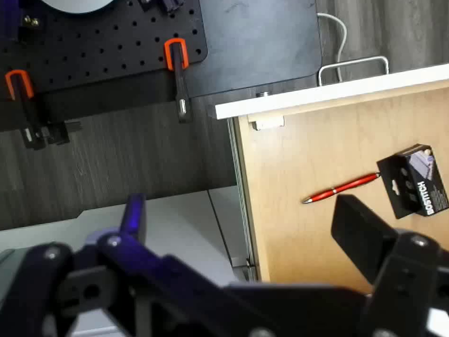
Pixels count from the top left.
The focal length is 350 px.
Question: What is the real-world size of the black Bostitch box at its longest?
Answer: 11.2 centimeters

